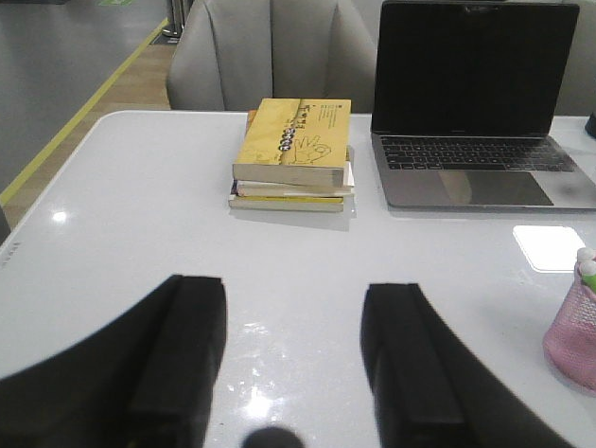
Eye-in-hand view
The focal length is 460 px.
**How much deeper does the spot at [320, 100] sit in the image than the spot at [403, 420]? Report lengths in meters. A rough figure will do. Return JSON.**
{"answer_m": 0.67}

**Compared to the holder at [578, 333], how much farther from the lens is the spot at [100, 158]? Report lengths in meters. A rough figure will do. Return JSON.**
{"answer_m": 0.32}

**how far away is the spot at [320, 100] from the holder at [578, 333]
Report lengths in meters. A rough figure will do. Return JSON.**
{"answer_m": 0.49}

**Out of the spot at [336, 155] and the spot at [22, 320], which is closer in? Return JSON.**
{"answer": "spot at [22, 320]"}

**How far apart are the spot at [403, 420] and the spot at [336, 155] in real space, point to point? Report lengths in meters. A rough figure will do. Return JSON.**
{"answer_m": 0.54}

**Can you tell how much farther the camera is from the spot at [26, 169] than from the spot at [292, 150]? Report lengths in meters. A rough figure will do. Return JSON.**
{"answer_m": 1.46}

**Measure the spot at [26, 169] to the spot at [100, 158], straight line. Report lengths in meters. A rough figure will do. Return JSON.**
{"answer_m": 1.64}

